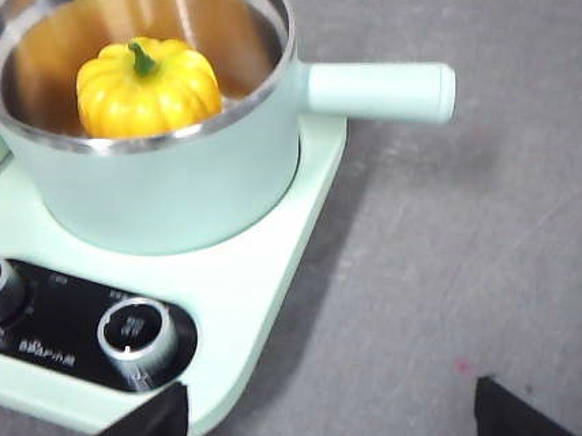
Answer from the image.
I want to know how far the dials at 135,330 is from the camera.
From the lens, the dials at 135,330 is about 28.8 cm away.

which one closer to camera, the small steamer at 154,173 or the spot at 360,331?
In this photo, of the small steamer at 154,173 and the spot at 360,331, the one closer to the camera is the small steamer at 154,173.

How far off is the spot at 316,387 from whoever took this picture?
The spot at 316,387 lies at roughly 34.4 cm from the camera.

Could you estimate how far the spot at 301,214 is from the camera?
From where the picture was taken, the spot at 301,214 is about 35.2 cm away.

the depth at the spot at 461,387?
The spot at 461,387 lies at roughly 34.0 cm from the camera.

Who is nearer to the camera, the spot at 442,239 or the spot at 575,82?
Comparing the spot at 442,239 with the spot at 575,82, the nearer to the camera is the spot at 442,239.

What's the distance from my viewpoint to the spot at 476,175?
The spot at 476,175 lies at roughly 43.8 cm from the camera.

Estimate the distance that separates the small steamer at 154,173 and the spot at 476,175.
As the crow flies, the small steamer at 154,173 to the spot at 476,175 is 24.8 cm.

